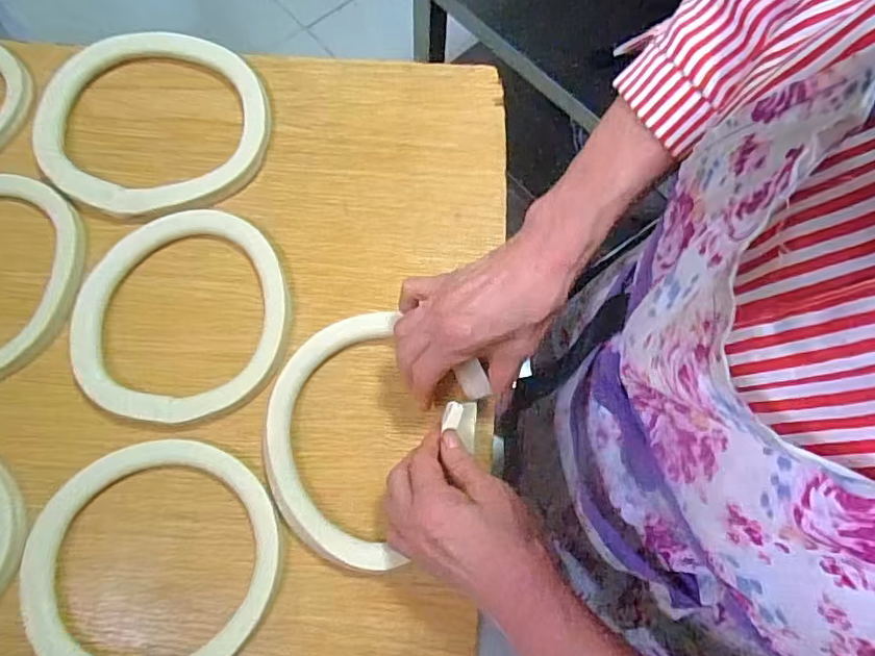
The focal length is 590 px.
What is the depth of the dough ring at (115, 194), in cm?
51.7
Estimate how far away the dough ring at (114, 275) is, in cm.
46.8
